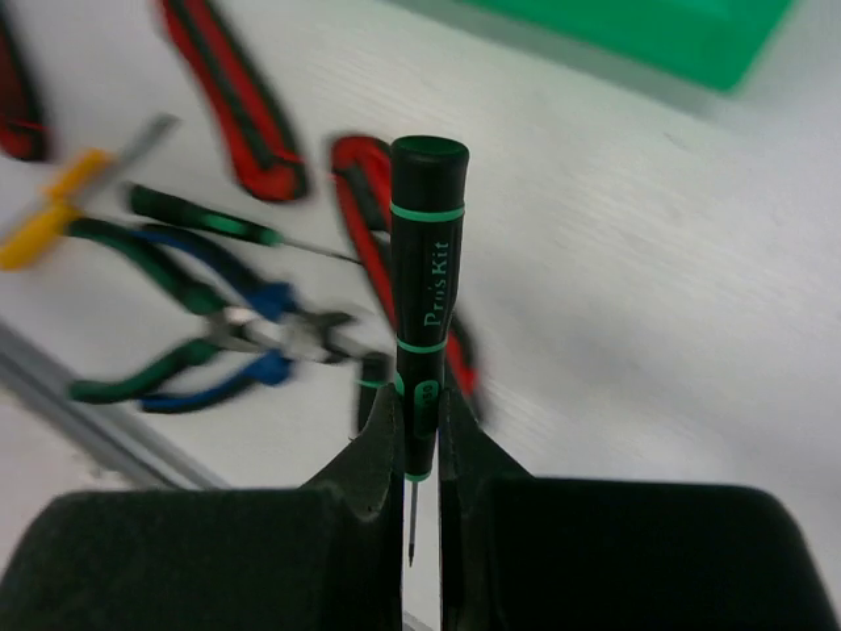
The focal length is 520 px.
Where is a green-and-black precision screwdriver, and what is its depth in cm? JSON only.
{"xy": [427, 163], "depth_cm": 9.5}
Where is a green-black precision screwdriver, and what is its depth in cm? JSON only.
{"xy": [147, 203], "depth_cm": 28.4}
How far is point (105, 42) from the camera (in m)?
0.300
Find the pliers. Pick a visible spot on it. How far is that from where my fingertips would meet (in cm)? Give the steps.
Where the fingertips would meet: at (420, 400), depth ≈ 14.9 cm
Pliers: at (270, 301), depth ≈ 26.3 cm
Ahead = object depth − fingertip depth = 26.3 − 14.9 = 11.4 cm
Right of the fingertips ≈ -7.8 cm
Down from the fingertips ≈ -3.2 cm
Total distance = √(ahead² + right² + down²) = √(11.4² + (-7.8)² + (-3.2)²) = 14.2 cm
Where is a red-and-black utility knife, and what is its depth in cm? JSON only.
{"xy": [360, 161], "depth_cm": 24.3}
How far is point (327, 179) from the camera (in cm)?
26.6
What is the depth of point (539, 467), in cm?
24.8
